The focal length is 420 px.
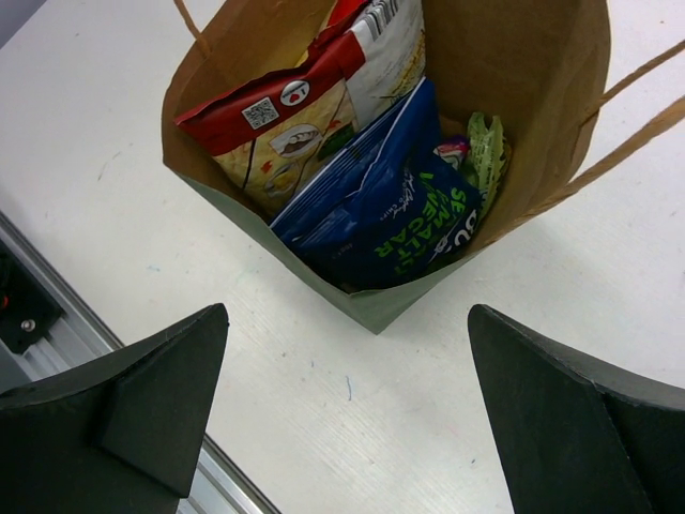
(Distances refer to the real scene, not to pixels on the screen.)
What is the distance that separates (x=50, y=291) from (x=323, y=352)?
33.5cm

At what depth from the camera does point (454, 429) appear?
1.327 ft

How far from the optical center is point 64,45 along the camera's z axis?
561 millimetres

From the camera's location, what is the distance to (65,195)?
517 millimetres

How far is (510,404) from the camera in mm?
112

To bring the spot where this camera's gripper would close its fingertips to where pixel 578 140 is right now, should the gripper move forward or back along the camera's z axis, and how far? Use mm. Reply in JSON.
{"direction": "forward", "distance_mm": 35}

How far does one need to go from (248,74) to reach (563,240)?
339 millimetres

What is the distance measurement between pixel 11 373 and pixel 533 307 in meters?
0.580

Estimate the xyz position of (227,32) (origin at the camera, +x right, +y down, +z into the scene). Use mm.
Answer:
(-64, -120, 217)

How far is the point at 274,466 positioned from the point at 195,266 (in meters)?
0.230

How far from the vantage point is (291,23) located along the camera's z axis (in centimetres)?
24.9

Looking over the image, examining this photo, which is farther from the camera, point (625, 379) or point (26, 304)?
point (26, 304)

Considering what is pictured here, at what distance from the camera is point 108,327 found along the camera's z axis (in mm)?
476

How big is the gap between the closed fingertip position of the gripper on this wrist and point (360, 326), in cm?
28.9

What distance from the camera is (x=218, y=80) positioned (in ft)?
0.737

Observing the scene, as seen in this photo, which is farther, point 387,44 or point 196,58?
point 387,44

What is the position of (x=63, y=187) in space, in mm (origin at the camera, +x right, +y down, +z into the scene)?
(-359, -94, 520)

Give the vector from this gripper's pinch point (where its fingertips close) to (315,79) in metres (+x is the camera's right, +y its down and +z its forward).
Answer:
(-0.017, -0.112, 0.066)

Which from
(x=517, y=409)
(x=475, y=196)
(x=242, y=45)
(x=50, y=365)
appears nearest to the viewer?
(x=517, y=409)

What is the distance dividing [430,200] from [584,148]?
0.102 m

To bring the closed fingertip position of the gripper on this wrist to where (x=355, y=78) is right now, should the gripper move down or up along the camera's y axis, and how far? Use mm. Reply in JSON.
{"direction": "up", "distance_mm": 120}

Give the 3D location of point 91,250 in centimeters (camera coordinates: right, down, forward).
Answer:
(-31.0, -1.6, 49.8)

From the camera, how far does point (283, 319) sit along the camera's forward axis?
44.8 cm

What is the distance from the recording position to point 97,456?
0.074 m

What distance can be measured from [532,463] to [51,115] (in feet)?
2.184

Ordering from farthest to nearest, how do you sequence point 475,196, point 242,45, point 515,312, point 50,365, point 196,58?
1. point 50,365
2. point 515,312
3. point 475,196
4. point 242,45
5. point 196,58

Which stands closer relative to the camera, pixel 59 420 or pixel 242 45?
pixel 59 420
